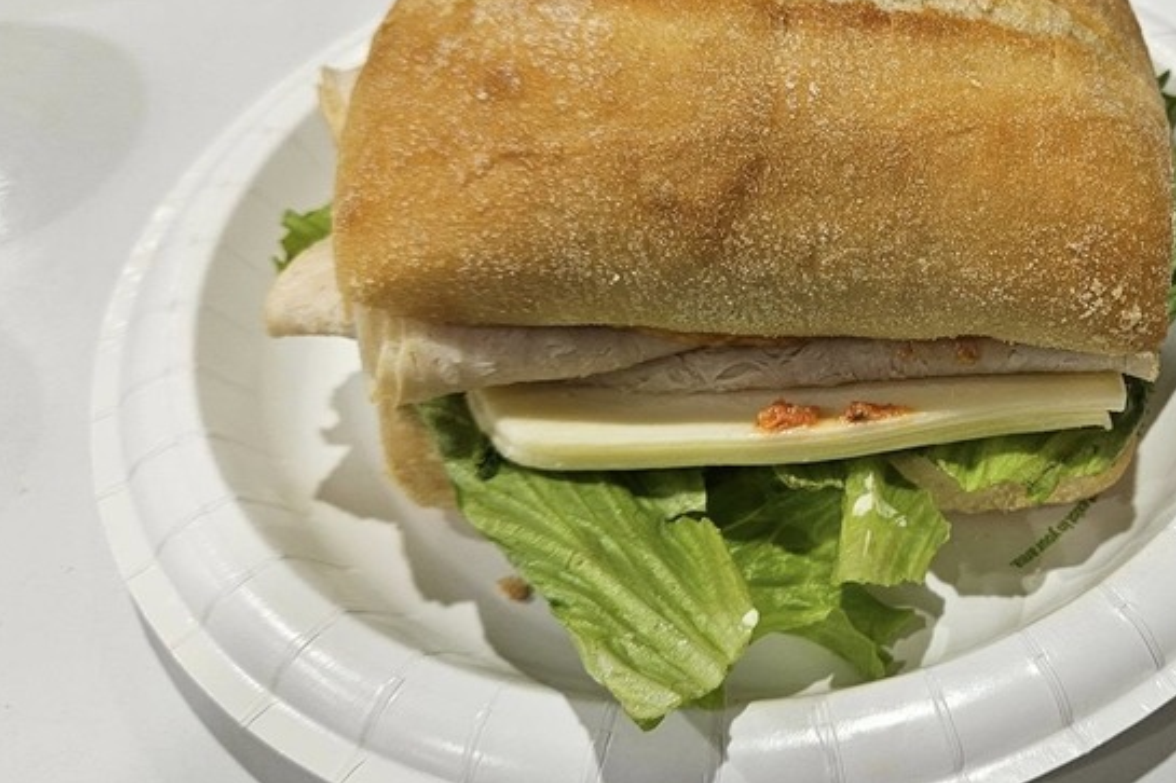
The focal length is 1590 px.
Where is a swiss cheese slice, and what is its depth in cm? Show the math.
Location: (780, 417)
Opposite edges: (488, 430), (1123, 404)
Apparent size = √((1123 − 488)² + (430 − 404)²) = 636 px
Real size ≈ 11.8 cm
Depth = focal length × real size ÷ apparent size = 1590 × 11.8 ÷ 636 = 29.5 cm
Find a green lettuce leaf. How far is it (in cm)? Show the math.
Location: (613, 568)
Opposite edges: (424, 404), (730, 667)
Apparent size = √((730 − 424)² + (667 − 404)²) = 403 px
Real size ≈ 7.2 cm
Depth = focal length × real size ÷ apparent size = 1590 × 7.2 ÷ 403 = 28.4 cm
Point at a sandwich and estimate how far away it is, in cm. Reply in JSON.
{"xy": [758, 257], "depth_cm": 27.3}
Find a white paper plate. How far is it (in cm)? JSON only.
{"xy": [508, 682], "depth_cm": 26.7}
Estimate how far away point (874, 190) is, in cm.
27.1
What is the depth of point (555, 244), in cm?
27.0
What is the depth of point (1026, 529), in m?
0.31
